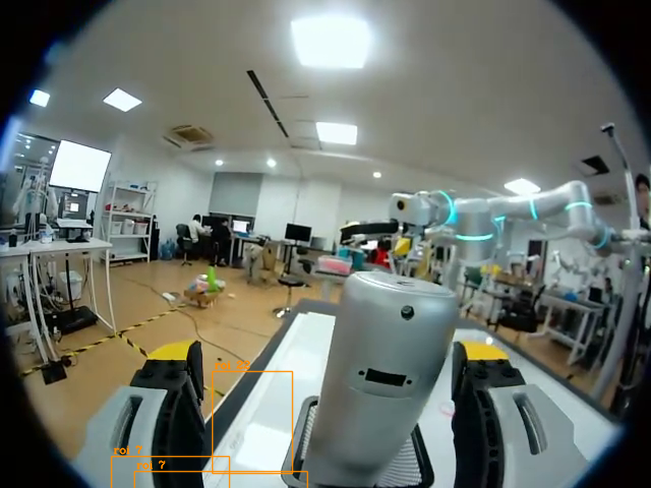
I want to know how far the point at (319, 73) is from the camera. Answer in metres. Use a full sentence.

From the lens, the point at (319, 73) is about 1.65 m away.

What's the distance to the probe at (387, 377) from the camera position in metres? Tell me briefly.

The probe at (387, 377) sits 0.06 m from the camera.

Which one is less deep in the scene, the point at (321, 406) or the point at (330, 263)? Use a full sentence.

Comparing the point at (321, 406) with the point at (330, 263), the nearer to the camera is the point at (321, 406).

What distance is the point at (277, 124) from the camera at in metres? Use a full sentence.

From where the picture was taken, the point at (277, 124) is about 2.84 m away.

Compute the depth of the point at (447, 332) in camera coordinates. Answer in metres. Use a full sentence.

In this image, the depth of the point at (447, 332) is roughly 0.06 m.

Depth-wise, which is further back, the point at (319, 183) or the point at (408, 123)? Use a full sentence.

From the camera's viewpoint, the farther of the point at (319, 183) and the point at (408, 123) is the point at (319, 183).

